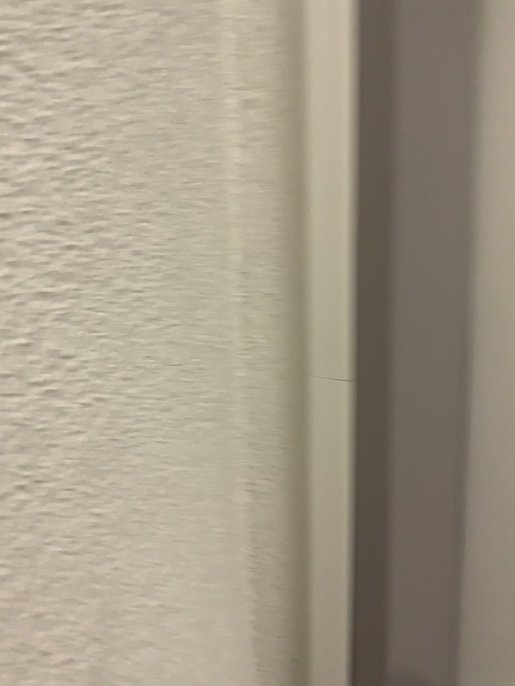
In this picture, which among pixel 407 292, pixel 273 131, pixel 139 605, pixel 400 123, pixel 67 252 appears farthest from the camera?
pixel 407 292

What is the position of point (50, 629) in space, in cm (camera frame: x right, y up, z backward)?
(-8, -11, -22)

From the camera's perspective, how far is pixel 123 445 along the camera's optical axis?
288 mm

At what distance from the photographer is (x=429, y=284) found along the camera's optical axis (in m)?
0.44

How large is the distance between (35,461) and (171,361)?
0.13m

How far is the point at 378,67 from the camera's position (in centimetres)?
38

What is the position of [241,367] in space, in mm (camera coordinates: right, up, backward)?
(-12, -25, -461)

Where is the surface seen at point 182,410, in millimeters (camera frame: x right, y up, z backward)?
(-47, -48, -366)

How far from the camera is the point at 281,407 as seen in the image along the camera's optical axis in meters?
0.46

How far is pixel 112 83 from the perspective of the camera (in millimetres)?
277

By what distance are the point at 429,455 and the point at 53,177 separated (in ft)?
1.18

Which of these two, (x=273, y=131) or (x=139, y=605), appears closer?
(x=139, y=605)

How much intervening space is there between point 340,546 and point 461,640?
222mm

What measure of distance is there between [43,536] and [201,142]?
27 centimetres

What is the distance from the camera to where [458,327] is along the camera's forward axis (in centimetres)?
49

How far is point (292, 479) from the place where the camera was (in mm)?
479

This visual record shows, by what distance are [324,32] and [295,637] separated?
0.49 meters

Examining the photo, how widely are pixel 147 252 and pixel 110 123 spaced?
0.07 meters

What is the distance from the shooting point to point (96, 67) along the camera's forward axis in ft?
0.86

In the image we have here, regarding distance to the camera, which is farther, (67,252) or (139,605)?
(139,605)

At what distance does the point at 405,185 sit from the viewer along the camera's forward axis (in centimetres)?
47

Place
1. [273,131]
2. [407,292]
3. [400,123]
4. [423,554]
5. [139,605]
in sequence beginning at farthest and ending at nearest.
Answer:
[423,554] → [407,292] → [273,131] → [400,123] → [139,605]

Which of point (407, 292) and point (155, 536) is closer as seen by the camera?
point (155, 536)
